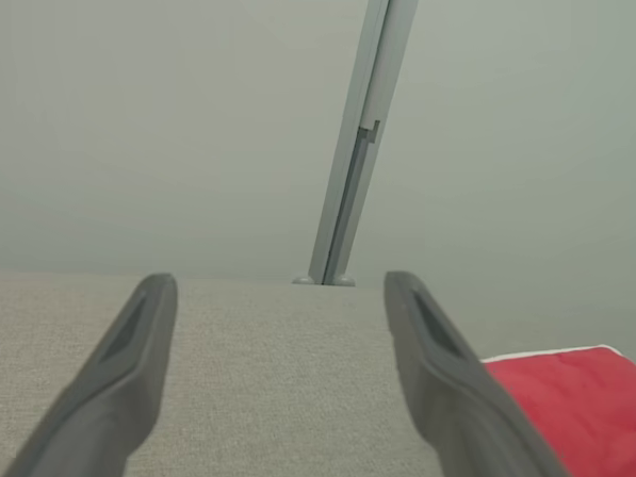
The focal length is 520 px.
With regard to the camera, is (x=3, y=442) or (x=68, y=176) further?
(x=68, y=176)

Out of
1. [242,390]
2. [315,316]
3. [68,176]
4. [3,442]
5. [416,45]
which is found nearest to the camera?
[3,442]

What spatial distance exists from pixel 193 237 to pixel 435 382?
27.17 inches

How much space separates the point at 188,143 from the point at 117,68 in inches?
4.88

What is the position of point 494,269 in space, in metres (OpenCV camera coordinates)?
(0.312, 0.056, 0.945)

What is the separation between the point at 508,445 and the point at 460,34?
2.570 ft

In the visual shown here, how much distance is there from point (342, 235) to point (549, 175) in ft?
1.201

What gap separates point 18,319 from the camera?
35.3 centimetres

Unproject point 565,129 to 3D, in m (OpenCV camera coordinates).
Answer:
(0.398, -0.176, 0.869)

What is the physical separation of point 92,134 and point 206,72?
0.535 feet

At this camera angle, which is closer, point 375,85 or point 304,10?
point 304,10

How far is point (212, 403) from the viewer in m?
0.307

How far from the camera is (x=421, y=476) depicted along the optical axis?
0.948 feet

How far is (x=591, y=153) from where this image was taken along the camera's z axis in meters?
0.901

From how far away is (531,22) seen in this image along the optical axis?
78.2 centimetres

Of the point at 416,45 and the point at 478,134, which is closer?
the point at 416,45

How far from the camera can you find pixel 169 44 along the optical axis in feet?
2.084

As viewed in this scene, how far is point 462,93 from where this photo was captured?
797mm

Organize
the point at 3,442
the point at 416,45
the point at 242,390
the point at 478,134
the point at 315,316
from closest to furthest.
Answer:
the point at 3,442
the point at 242,390
the point at 315,316
the point at 416,45
the point at 478,134

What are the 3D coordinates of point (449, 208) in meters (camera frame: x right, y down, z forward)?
(0.212, -0.049, 0.870)

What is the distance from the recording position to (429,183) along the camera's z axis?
0.842m

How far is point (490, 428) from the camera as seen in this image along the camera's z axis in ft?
0.227

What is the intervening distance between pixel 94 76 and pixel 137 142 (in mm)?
93
